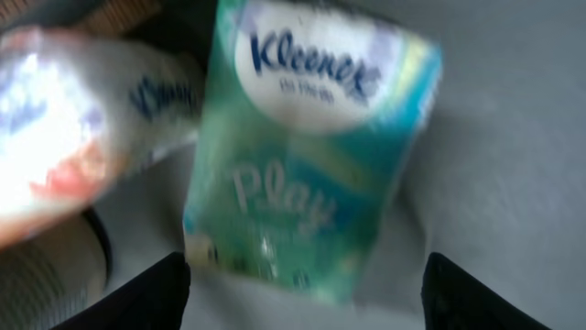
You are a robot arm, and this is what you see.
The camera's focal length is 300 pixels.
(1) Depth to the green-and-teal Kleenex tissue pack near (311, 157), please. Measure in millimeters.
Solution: 71mm
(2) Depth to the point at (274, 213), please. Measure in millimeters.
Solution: 75mm
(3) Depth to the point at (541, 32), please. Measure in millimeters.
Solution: 79mm
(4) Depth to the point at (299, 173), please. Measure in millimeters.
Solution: 72mm
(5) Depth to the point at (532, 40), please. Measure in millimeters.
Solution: 80mm
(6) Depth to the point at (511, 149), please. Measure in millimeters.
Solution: 89mm
